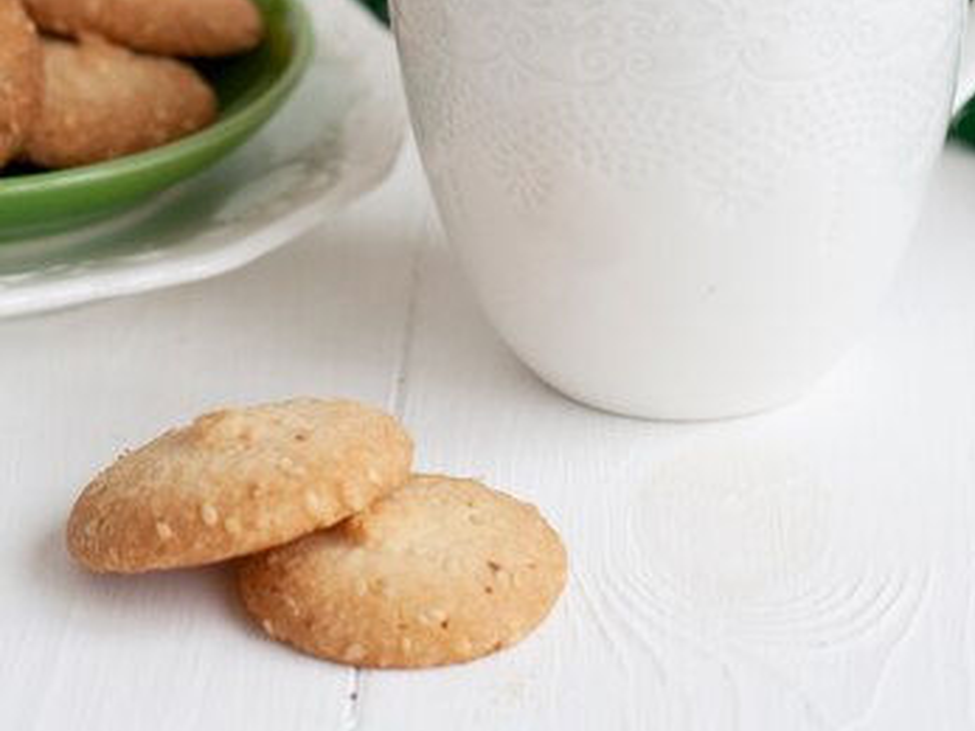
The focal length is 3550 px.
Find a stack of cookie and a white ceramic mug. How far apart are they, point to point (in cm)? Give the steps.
Stack of cookie: at (327, 532), depth ~ 49.0 cm
White ceramic mug: at (698, 32), depth ~ 49.8 cm
Difference across the image ~ 8.6 cm
Depth difference = 49.8 - 49.0 = 0.8 cm
Straight-line distance = sqrt(difference across the image**2 + depth difference**2) = sqrt(8.6**2 + 0.8**2) = 8.6 cm
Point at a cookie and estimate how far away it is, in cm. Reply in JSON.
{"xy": [237, 484], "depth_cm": 48.2}
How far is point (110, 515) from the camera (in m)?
0.491
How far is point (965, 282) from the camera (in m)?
0.591
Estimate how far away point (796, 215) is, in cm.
51.4
